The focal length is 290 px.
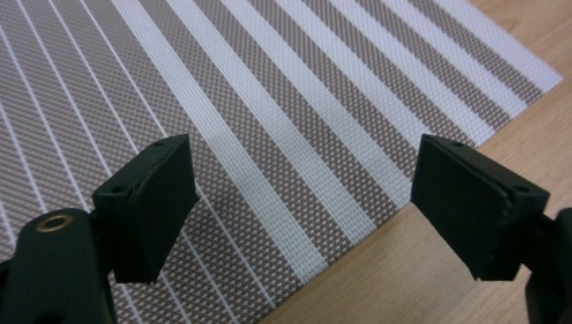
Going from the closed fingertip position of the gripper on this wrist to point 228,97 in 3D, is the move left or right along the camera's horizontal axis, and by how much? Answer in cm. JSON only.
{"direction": "left", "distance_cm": 3.0}

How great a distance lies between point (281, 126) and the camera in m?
0.125

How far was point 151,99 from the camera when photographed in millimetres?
129

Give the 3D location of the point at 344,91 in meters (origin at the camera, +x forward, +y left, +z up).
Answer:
(0.131, -0.026, 0.032)

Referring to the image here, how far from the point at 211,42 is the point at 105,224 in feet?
0.337

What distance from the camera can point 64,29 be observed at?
0.467 feet

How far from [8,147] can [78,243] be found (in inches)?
3.87

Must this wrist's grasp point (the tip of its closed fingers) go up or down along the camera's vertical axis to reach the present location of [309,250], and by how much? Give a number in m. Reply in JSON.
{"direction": "down", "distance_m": 0.037}

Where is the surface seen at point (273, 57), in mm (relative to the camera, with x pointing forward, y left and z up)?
(137, 6, 49)

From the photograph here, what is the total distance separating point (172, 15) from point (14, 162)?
0.095 meters

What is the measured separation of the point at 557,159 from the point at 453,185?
0.078 metres

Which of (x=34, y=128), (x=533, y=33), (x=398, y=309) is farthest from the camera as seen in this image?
(x=533, y=33)

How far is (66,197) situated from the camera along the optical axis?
113mm

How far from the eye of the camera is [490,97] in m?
0.131

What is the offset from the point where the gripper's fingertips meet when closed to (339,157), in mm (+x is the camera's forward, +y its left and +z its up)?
(12, -17, -3)

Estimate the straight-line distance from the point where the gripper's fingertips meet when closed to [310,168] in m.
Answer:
0.014

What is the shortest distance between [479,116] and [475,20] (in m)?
0.057

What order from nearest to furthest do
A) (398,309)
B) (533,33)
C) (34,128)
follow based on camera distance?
(398,309) → (34,128) → (533,33)

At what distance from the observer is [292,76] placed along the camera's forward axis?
0.134 m

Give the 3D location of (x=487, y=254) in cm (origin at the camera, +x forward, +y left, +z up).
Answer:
(7.1, -4.9, -2.3)

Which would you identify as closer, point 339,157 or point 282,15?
point 339,157

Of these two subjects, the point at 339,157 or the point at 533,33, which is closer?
the point at 339,157

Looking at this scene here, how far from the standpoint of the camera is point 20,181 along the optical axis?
0.377ft

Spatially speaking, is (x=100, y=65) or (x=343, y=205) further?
(x=100, y=65)

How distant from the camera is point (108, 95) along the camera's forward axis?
129mm

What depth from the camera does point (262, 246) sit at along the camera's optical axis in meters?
0.107

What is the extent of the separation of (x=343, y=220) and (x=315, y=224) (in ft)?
0.036
